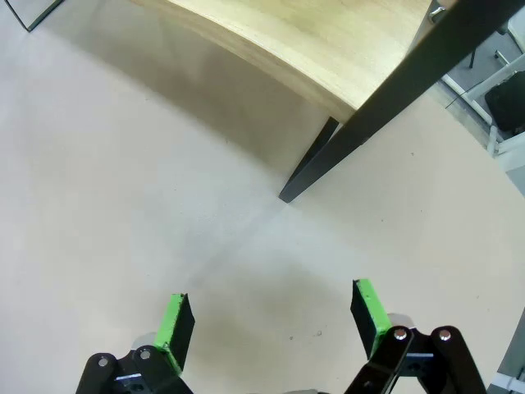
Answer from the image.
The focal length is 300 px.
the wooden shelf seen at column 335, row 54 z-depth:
0.109m.
